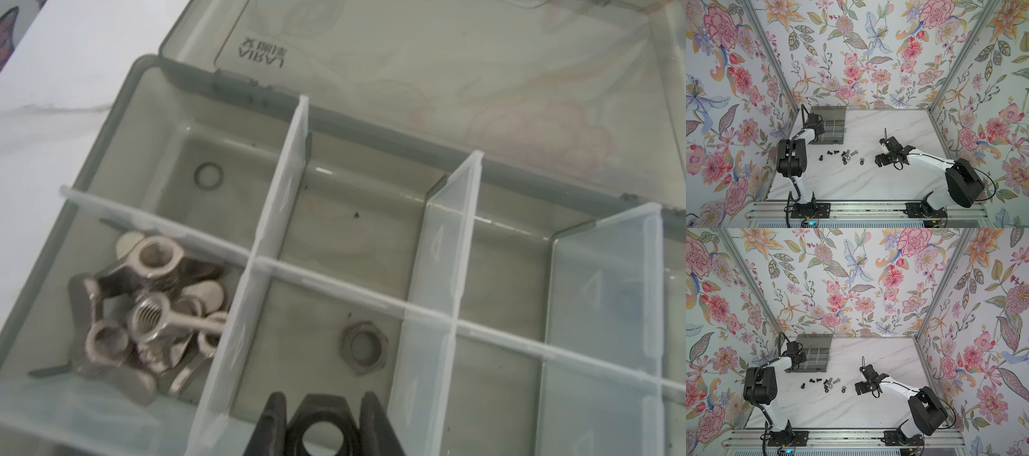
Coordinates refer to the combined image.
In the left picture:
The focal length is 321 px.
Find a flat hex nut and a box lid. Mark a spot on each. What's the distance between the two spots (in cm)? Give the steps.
Flat hex nut: pixel (364, 347), depth ≈ 16.0 cm
Box lid: pixel (490, 45), depth ≈ 21.0 cm
Offset in the image plane ≈ 19.1 cm
Depth offset = 21.0 - 16.0 = 5.0 cm
Distance = √(offset in the image plane² + depth offset²) = √(19.1² + 5.0²) = 19.7 cm
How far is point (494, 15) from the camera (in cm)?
21.7
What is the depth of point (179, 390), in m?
0.131
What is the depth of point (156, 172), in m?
0.168
